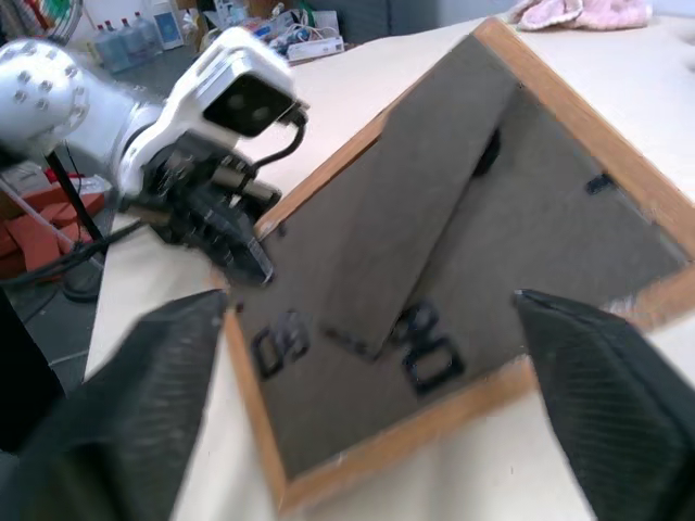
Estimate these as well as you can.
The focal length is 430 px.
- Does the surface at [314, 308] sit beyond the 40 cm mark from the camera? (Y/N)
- N
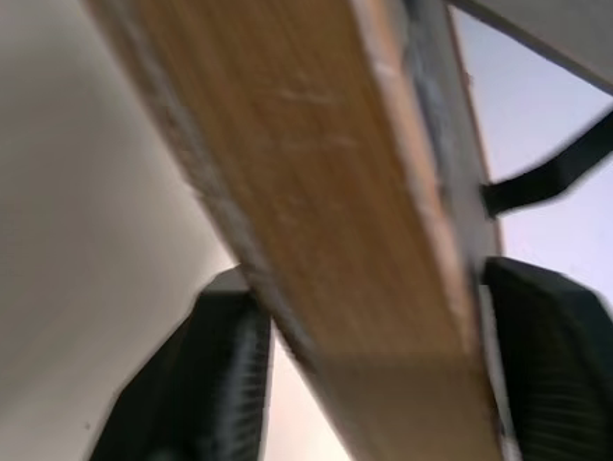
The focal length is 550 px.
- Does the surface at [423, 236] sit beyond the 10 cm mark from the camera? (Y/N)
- N
